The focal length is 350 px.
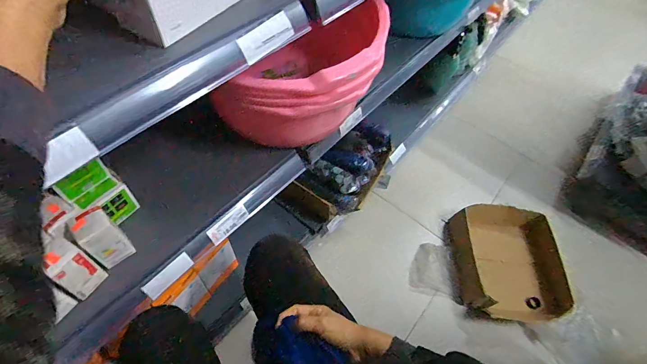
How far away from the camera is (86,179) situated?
1.962ft

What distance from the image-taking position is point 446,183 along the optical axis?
1.317 meters

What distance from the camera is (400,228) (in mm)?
1197

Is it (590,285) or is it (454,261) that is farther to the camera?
(590,285)

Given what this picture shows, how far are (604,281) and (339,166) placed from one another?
1223 millimetres

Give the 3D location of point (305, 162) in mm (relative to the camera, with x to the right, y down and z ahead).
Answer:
(-41, -45, 815)

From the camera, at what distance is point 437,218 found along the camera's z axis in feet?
4.122

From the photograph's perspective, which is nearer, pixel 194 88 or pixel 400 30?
pixel 194 88

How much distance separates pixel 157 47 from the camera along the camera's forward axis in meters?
0.414

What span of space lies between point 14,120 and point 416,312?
115.9 centimetres

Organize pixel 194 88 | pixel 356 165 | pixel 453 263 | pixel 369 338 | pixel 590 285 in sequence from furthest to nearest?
pixel 590 285
pixel 453 263
pixel 356 165
pixel 369 338
pixel 194 88

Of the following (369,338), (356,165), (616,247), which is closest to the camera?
(369,338)

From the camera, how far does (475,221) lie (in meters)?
1.187

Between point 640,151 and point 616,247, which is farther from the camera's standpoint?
point 616,247

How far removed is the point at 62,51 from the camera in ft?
1.141

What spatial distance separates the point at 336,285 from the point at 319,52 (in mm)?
781

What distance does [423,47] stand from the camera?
3.649 feet

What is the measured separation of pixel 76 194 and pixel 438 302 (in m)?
1.024

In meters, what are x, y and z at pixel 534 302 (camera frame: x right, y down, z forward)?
(0.666, 0.381, 1.103)

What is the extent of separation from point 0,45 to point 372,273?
111.3 cm

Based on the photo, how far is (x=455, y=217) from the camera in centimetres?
120.0

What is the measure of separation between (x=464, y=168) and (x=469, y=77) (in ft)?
1.453

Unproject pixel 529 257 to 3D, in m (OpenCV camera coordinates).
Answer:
(0.693, 0.252, 1.175)
